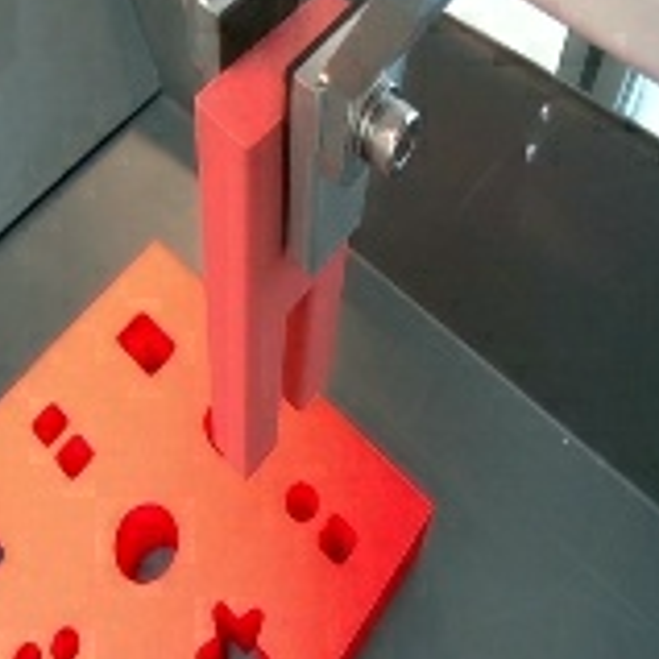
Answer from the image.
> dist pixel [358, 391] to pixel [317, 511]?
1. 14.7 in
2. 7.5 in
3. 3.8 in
3
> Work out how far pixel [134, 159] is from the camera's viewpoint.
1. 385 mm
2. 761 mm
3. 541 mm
3
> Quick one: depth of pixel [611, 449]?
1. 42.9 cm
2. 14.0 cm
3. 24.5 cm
1
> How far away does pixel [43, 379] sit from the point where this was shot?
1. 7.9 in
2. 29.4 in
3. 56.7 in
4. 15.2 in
4
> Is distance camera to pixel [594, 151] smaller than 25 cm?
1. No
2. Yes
1
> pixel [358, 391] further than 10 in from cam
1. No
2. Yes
2
